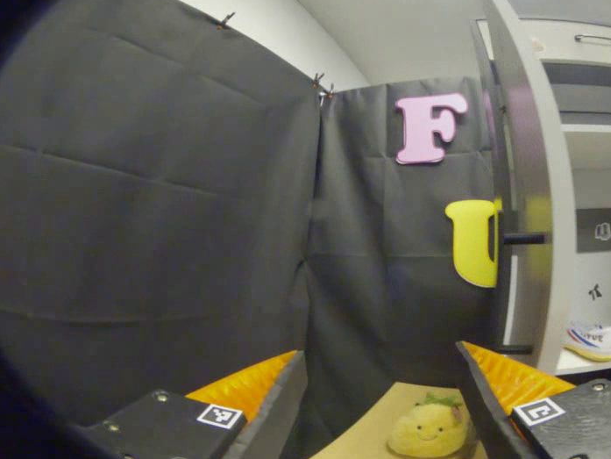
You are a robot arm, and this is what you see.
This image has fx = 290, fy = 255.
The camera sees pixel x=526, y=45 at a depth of 129 mm.
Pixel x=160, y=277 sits 662 mm from the camera.
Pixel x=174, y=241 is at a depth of 699 mm.
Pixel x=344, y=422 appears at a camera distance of 1056 mm.
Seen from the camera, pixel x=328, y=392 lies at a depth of 1051 mm.
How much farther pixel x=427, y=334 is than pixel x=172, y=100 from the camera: 244 mm.
